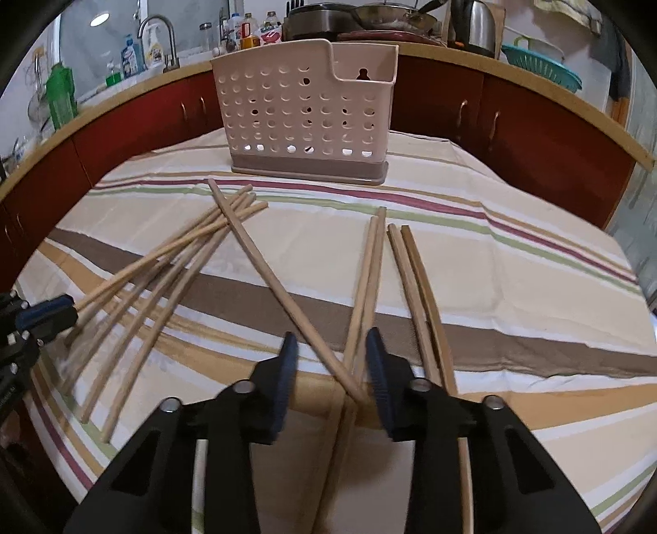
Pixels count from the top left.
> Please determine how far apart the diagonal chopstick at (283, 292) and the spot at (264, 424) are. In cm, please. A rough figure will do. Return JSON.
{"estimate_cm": 10}
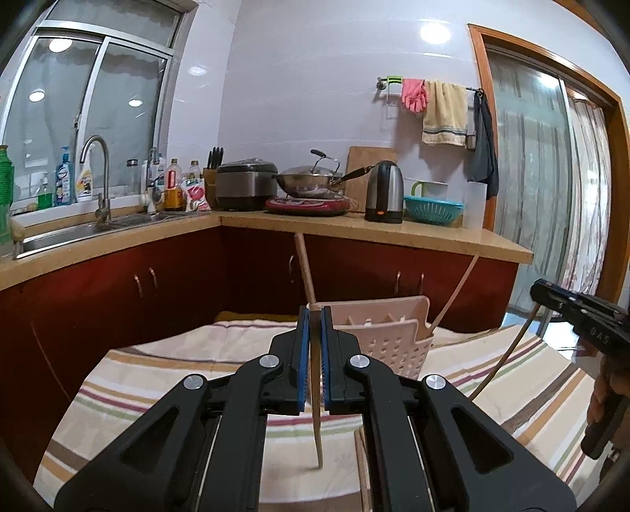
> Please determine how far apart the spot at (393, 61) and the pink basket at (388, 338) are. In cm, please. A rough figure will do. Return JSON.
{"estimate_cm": 144}
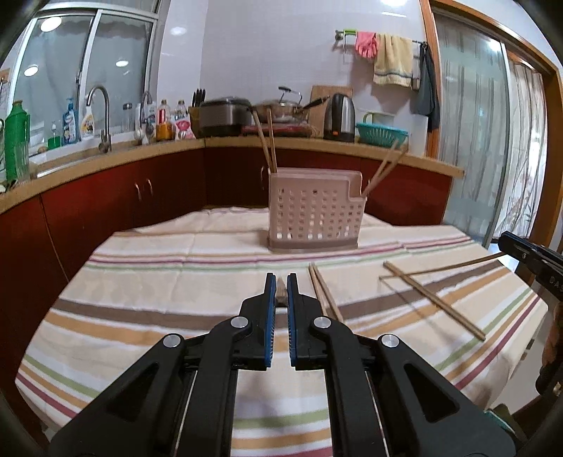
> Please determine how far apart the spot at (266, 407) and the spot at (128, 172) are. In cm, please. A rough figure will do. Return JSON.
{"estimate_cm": 78}
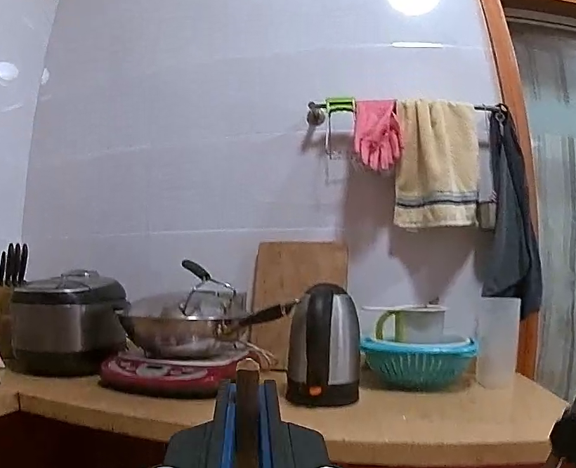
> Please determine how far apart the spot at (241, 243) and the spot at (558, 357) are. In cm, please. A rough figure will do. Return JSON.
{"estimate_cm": 118}
